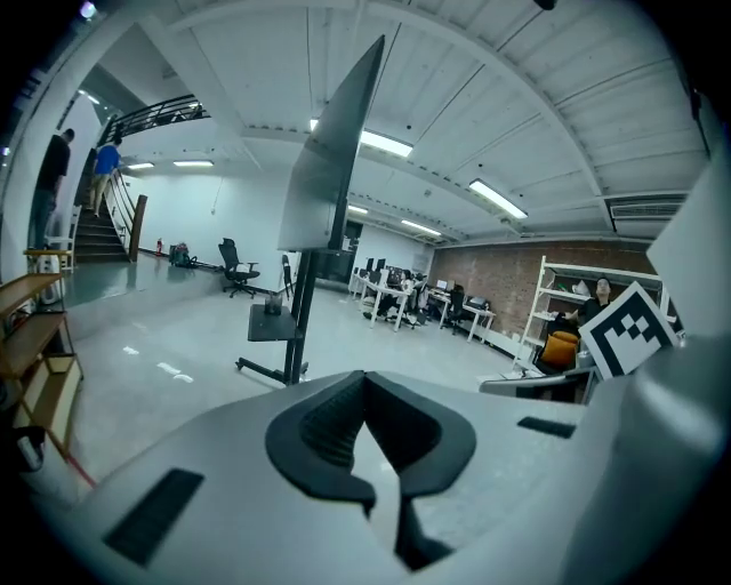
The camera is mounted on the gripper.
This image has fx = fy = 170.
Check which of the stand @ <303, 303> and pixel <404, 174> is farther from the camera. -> pixel <404, 174>
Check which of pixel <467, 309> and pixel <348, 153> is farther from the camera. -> pixel <467, 309>
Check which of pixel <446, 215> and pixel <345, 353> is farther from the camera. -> pixel <446, 215>
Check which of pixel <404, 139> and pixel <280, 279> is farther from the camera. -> pixel <280, 279>
